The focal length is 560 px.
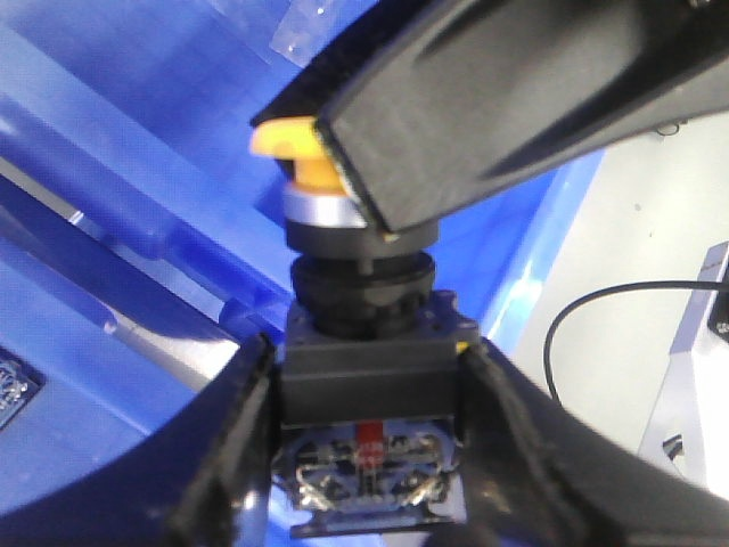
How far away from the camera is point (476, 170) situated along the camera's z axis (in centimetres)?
8.8

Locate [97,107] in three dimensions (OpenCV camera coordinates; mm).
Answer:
(-76, -41, 161)

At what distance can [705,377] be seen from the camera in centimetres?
44.9

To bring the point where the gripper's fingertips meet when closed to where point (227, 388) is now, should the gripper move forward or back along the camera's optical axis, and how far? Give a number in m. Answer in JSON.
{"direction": "back", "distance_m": 0.026}

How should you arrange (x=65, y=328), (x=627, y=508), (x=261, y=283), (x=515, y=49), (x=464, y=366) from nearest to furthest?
(x=627, y=508)
(x=515, y=49)
(x=464, y=366)
(x=65, y=328)
(x=261, y=283)

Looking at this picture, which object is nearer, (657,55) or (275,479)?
(657,55)

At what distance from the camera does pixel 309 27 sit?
0.365m

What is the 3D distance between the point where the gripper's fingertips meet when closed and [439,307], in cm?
2.7

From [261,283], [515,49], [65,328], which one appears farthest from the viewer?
[261,283]

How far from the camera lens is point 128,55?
31.4cm

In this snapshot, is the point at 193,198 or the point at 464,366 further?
the point at 193,198

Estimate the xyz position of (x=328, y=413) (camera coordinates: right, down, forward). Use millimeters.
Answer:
(-7, 30, 104)

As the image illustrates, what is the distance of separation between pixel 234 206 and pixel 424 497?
0.323 ft

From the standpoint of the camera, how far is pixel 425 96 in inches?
3.22

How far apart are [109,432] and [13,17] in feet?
0.712

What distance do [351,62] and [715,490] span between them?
457mm

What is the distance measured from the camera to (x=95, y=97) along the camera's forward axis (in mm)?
161

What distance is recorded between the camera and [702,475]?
0.415 metres

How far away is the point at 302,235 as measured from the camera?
102 mm

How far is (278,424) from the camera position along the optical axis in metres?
0.106

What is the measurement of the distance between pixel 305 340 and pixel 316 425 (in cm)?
1.6

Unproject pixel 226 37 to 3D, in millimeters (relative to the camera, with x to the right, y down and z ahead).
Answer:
(-84, -129, 341)

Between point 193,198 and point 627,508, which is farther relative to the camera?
point 193,198

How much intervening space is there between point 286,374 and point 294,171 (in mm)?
37

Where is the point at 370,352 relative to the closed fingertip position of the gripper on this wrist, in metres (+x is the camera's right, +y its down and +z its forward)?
(0.001, -0.014, -0.013)

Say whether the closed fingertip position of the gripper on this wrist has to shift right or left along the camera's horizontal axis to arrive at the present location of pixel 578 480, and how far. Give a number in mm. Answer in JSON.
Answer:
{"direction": "right", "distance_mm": 25}
